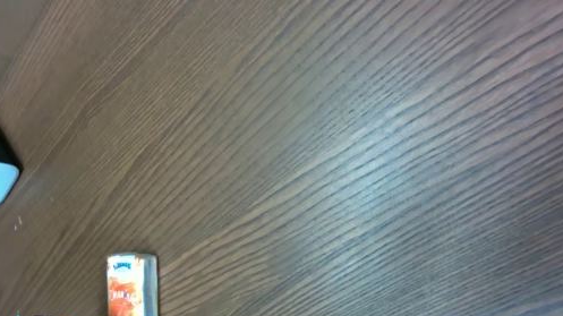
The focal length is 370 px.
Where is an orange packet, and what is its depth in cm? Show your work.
Position in the image: (133, 307)
Endpoints: (108, 291), (157, 290)
Span in the image = √((157 - 108)² + (291 - 290)²) = 49 px
Physical span ≈ 5.5 cm
Distance from the camera = focal length × physical span / span in the image = 370 × 5.5 / 49 = 41.5 cm
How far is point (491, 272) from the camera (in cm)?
25.2
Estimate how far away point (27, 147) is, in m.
0.506
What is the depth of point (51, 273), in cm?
49.0
